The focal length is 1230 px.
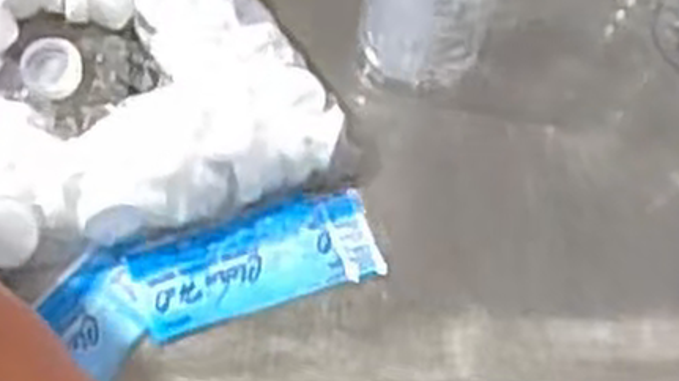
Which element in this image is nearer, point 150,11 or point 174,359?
point 174,359

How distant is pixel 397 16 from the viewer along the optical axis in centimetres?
60.6

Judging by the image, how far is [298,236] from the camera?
612 mm

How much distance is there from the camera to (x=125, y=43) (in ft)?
2.108

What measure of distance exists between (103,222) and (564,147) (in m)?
0.245

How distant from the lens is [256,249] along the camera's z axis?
0.604 meters

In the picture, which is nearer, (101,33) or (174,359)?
(174,359)

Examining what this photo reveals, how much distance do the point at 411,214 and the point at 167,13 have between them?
163mm

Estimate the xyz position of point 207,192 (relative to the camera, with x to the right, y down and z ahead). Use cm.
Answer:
(-6.4, 0.1, 59.6)

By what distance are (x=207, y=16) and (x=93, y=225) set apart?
0.136m

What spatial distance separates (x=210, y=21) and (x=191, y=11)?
0.011 m

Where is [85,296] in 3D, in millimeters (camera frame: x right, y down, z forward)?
(-121, 51, 582)

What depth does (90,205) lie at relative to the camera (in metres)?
0.568

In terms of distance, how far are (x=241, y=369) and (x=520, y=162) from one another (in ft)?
0.602

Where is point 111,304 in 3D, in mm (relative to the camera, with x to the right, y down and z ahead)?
(-109, 55, 583)

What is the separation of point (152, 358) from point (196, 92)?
137 millimetres

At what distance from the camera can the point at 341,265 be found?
61.0 centimetres

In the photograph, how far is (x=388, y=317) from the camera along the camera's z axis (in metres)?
0.608

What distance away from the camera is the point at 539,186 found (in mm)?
657

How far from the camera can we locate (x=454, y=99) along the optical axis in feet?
2.212
